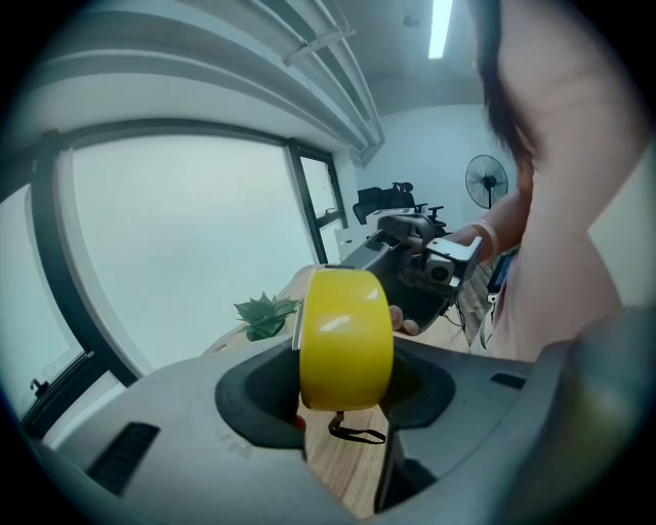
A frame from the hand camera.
**Question:** From this vantage point, how far off is the spot at <305, 323>?
**Answer:** 6.9 cm.

**Question:** What's the distance from my viewpoint to the case at <346, 337>?
**Answer:** 6.5 cm.

**Question:** So how far away from us is the spot at <262, 280> in this picture?
**Answer:** 103.6 cm.

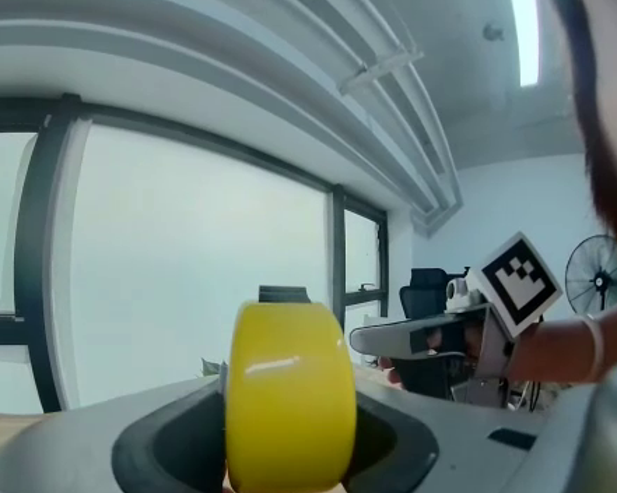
**Question:** From this vantage point, how far off is the yellow case at <293, 397>?
**Answer:** 5.8 cm.

**Question:** What's the distance from my viewpoint to the spot at <424, 171>?
**Answer:** 176.7 cm.

**Question:** So how far away from us is the spot at <388, 313> in this picture?
**Answer:** 208.3 cm.

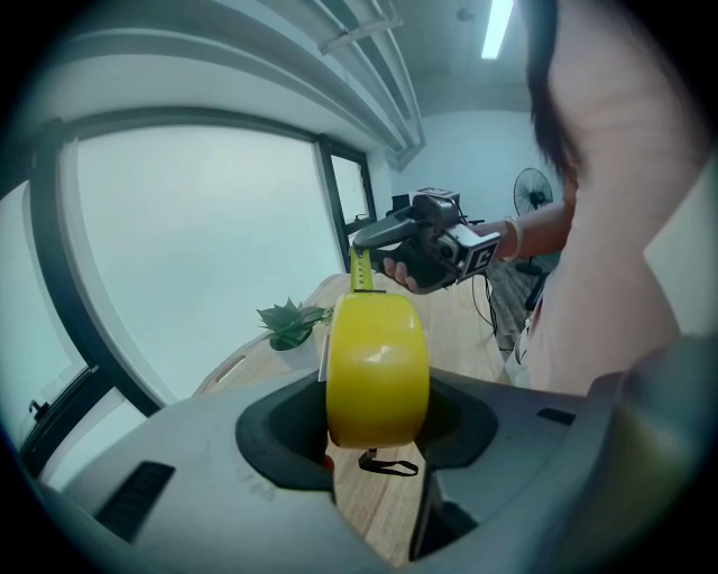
**Question:** From this vantage point, how far off is the spot at <282, 284>?
**Answer:** 101.7 cm.

**Question:** What's the distance from my viewpoint to the spot at <229, 327>?
**Answer:** 71.5 cm.

**Question:** So how far away from us is the tape at <361, 269> in this picture?
**Answer:** 19.1 cm.

